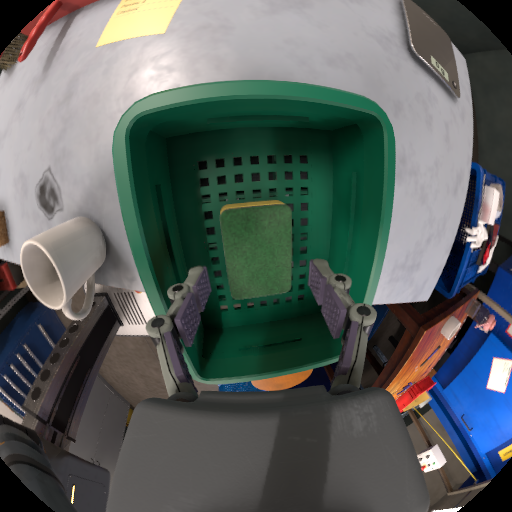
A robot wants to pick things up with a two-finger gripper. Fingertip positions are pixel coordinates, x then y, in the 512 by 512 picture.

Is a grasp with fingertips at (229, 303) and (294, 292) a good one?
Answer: No

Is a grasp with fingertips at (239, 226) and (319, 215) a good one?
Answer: No

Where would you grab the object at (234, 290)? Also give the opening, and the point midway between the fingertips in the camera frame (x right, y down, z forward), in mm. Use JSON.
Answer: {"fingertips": [[214, 251], [295, 242]], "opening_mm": 87, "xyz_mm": [0, -10, 207]}

